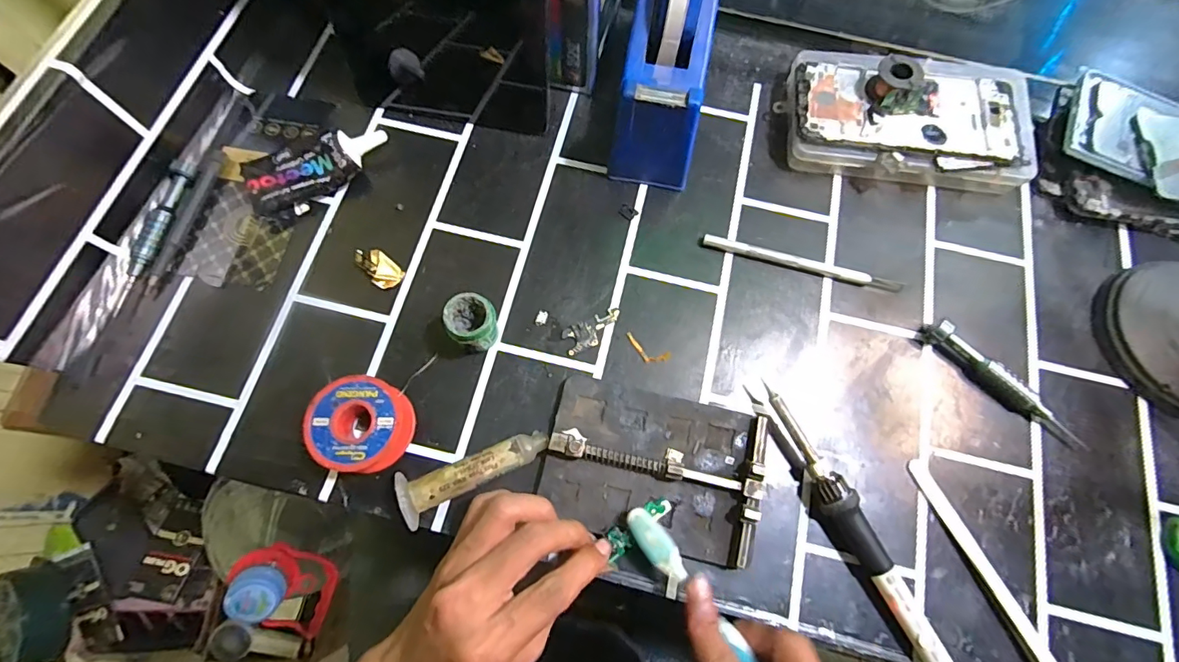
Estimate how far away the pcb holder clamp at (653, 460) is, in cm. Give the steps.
Edge pixels: (547, 447), (764, 495)
Real size parallel to the image plane ≈ 13.2 cm
Apparent size = √((764 - 547)² + (495 - 447)²) = 222 px
Focal length ≈ 490 px
Depth = focal length · real size / apparent size = 490 · 13.2 / 222 = 29.1 cm
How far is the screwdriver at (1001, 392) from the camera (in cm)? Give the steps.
Edge pixels: (925, 324), (1085, 449)
Real size parallel to the image plane ≈ 13.1 cm
Apparent size = √((1085 - 925)² + (449 - 324)²) = 203 px
Depth = focal length · real size / apparent size = 490 · 13.1 / 203 = 31.6 cm
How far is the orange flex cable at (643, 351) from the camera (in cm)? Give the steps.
Edge pixels: (625, 334), (670, 357)
Real size parallel to the image plane ≈ 3.4 cm
Apparent size = √((670 - 625)² + (357 - 334)²) = 51 px
Depth = focal length · real size / apparent size = 490 · 3.4 / 51 = 32.7 cm
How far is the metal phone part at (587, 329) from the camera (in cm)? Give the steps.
Edge pixels: (561, 337), (620, 311)
Real size parallel to the image plane ≈ 4.3 cm
Apparent size = √((620 - 561)² + (337 - 311)²) = 64 px
Depth = focal length · real size / apparent size = 490 · 4.3 / 64 = 32.9 cm
